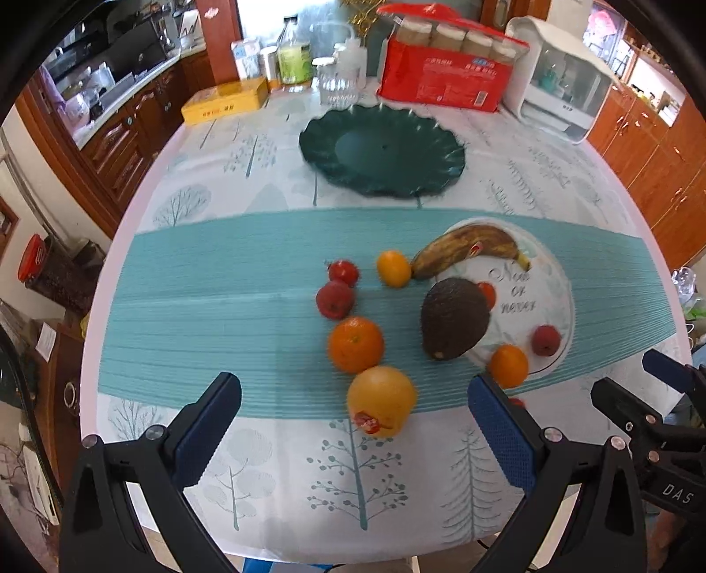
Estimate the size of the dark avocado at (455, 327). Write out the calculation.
Actual span ~ 6.4 cm
Edges: (451, 277), (458, 356)
Span in pixels = sqrt((458 - 451)**2 + (356 - 277)**2) = 79 px
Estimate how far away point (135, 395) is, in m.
0.210
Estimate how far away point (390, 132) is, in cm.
37.8
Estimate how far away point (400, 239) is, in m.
0.292
